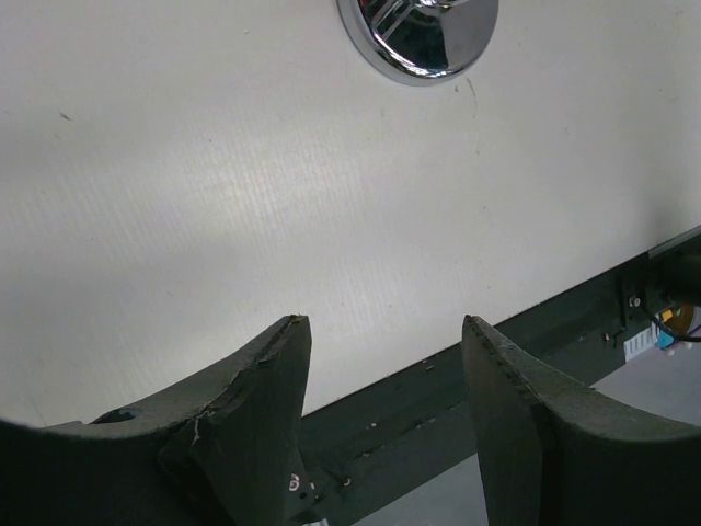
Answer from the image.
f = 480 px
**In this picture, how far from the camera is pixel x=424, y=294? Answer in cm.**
44.3 cm

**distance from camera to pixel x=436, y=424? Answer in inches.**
18.5 in

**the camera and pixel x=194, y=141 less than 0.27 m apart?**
no

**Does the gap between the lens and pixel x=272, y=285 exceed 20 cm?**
yes

